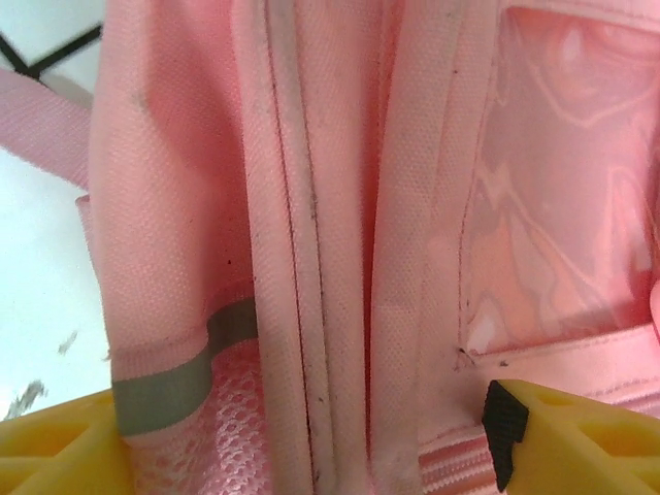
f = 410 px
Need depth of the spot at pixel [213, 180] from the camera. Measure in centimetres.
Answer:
Estimated at 8.1 centimetres.
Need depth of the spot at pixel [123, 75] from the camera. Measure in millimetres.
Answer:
67 millimetres, roughly.
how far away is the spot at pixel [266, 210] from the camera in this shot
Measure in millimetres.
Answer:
I'd estimate 73 millimetres.
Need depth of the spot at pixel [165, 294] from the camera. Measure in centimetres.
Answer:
Maybe 7.1 centimetres.
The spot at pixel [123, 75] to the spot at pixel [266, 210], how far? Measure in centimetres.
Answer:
Looks like 3.2 centimetres.
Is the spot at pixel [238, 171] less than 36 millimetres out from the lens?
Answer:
No.
